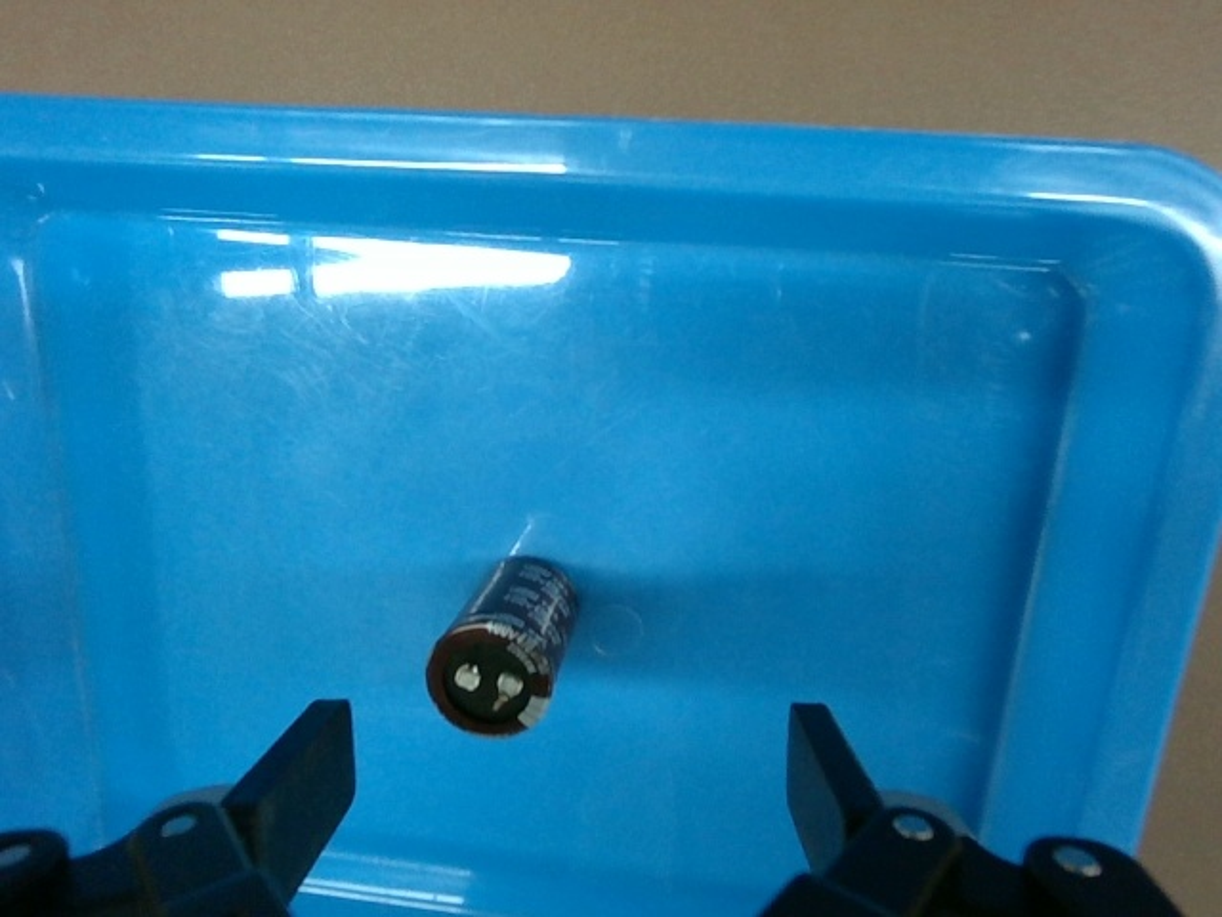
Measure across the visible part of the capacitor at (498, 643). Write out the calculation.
Real span ~ 2.6 cm
Opposite edges: (450, 629), (559, 662)
Span in the image = sqrt((559 - 450)**2 + (662 - 629)**2) = 114 px
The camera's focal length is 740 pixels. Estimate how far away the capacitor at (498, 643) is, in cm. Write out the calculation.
Distance = focal length * real span / span in the image = 740 * 2.6 / 114 = 16.9 cm
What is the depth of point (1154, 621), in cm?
17.4
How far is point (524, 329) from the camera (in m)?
0.20
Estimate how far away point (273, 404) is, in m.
0.21
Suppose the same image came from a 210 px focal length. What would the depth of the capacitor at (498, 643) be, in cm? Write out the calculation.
Distance = focal length * real span / span in the image = 210 * 2.6 / 114 = 4.8 cm
